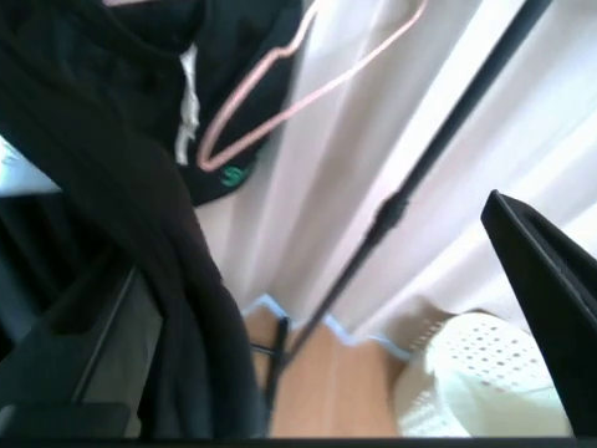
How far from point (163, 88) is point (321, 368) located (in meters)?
1.003

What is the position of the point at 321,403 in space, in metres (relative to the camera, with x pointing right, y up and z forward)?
(0.068, -0.522, 1.169)

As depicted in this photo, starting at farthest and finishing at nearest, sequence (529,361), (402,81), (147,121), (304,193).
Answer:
1. (529,361)
2. (304,193)
3. (402,81)
4. (147,121)

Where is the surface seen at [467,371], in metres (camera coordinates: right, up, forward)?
(0.535, -0.468, 1.264)

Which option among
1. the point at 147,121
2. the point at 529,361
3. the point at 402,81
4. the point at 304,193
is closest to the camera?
the point at 147,121

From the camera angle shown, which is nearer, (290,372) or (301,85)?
(301,85)

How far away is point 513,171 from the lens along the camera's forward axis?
0.668m

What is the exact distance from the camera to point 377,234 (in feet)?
1.738

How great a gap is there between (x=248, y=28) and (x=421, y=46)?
244mm

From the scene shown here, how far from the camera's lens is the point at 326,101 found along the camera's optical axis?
675 mm

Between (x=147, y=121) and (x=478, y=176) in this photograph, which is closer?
(x=147, y=121)

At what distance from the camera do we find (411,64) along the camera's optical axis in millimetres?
586

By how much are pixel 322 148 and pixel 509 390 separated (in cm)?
96.6

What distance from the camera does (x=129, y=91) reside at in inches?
17.05

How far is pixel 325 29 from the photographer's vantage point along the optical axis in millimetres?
559

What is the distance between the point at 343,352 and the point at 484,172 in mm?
792

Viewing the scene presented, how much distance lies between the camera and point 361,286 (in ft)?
3.700

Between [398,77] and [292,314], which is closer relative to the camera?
[398,77]

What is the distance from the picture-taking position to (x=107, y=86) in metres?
0.415

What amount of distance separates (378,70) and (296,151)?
7.96 inches

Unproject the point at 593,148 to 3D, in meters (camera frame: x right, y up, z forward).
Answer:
(0.472, 0.120, 0.628)

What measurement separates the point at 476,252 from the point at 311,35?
1.953ft

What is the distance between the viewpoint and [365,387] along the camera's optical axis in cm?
123.2
